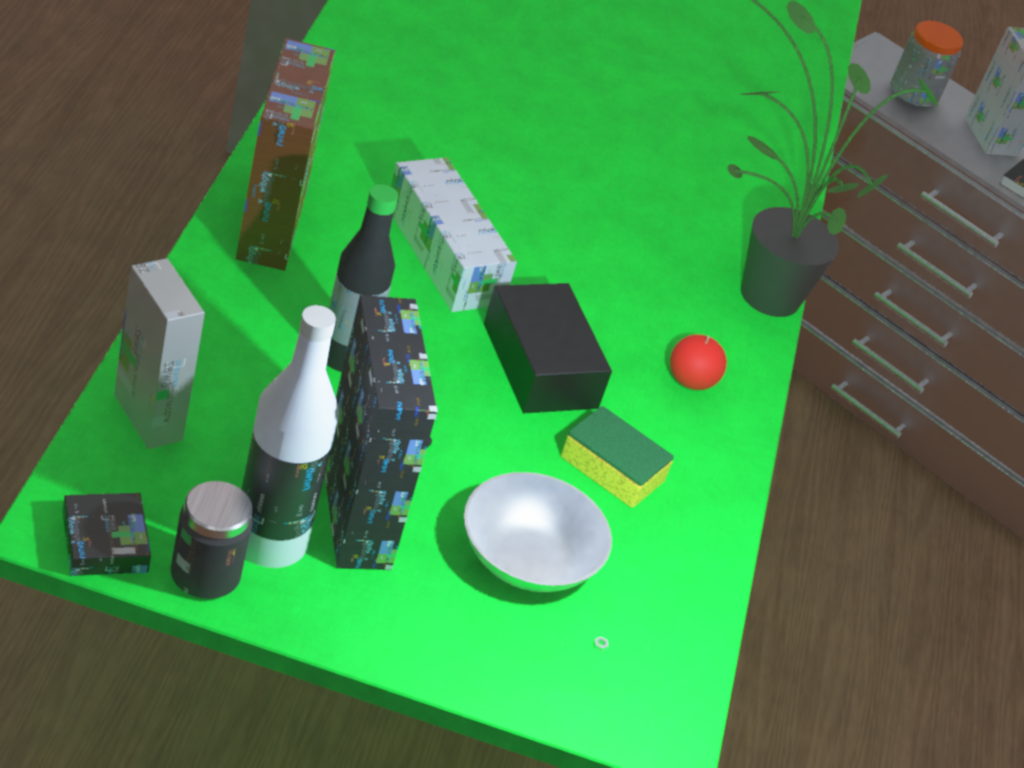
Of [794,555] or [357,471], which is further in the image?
[794,555]

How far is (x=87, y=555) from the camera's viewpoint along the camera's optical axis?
1857mm

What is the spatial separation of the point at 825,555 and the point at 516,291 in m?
1.146

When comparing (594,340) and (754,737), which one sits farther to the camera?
(754,737)

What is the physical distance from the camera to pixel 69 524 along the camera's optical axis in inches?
74.00

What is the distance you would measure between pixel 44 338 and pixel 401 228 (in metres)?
0.995

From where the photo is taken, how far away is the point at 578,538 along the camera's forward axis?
2037 millimetres

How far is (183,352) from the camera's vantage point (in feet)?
6.354

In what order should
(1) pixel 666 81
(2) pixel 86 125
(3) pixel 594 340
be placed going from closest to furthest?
(3) pixel 594 340 < (1) pixel 666 81 < (2) pixel 86 125

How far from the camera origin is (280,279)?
2254 millimetres

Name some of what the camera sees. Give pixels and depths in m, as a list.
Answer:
- sponge (617, 456): 2.108 m

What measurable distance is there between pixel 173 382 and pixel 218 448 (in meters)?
0.108

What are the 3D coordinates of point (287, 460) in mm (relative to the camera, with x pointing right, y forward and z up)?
(-211, 1833, -72)

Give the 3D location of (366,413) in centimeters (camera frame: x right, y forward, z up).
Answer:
(-13.8, 185.2, -2.8)

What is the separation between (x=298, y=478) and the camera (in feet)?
6.073

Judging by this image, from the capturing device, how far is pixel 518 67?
2.696 meters

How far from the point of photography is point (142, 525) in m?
1.900

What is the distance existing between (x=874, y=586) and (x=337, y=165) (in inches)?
48.85
